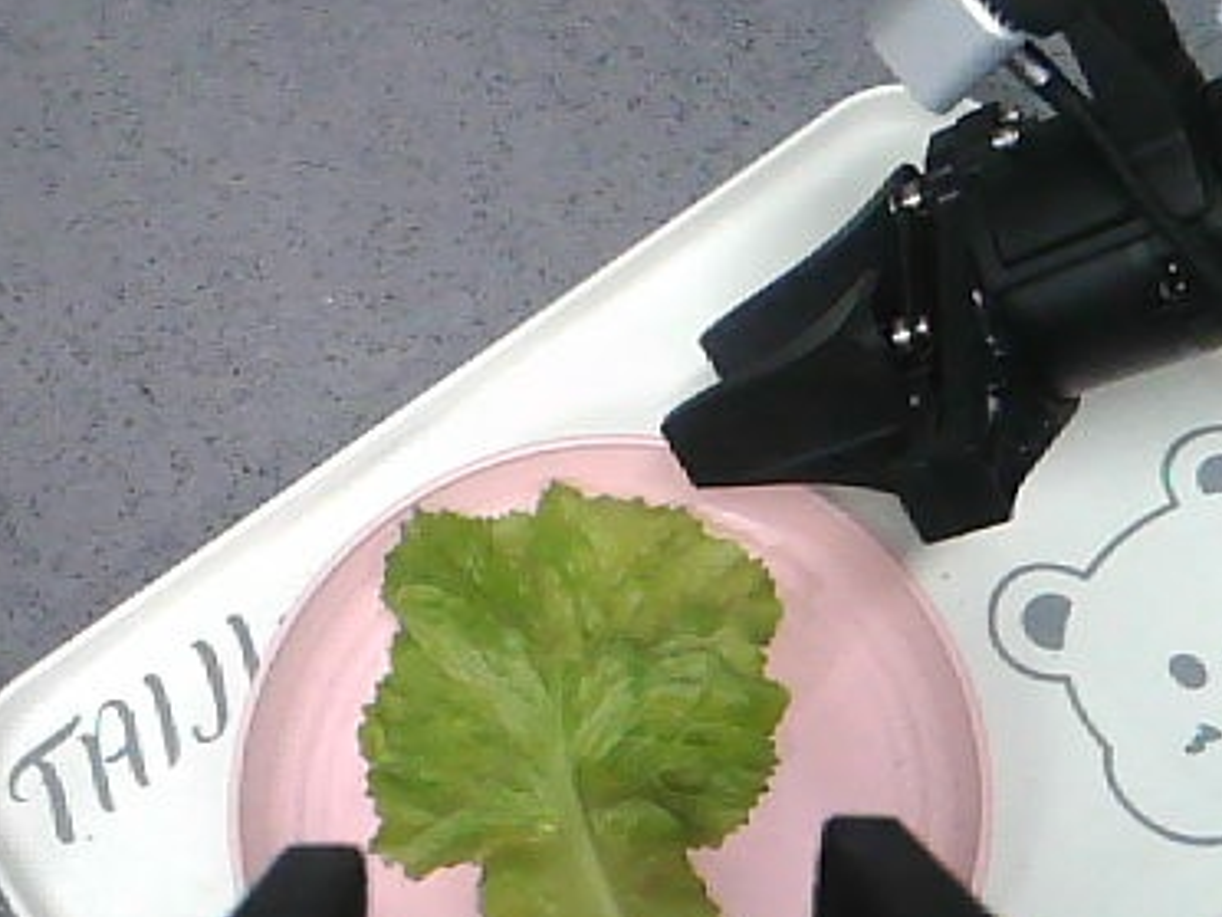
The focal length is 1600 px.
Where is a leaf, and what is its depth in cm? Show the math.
Location: (576, 711)
Opposite edges: (363, 745), (748, 816)
Span in pixels = √((748 - 363)² + (816 - 745)²) = 391 px
Physical span ≈ 10.3 cm
Depth = focal length · physical span / span in pixels = 1600 · 10.3 / 391 = 42.1 cm
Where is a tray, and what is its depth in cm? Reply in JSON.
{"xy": [1197, 514], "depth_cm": 44.0}
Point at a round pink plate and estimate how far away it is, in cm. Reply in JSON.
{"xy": [875, 737], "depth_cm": 42.0}
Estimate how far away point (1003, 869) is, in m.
0.405
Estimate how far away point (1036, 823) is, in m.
0.408
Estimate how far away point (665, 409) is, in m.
0.472
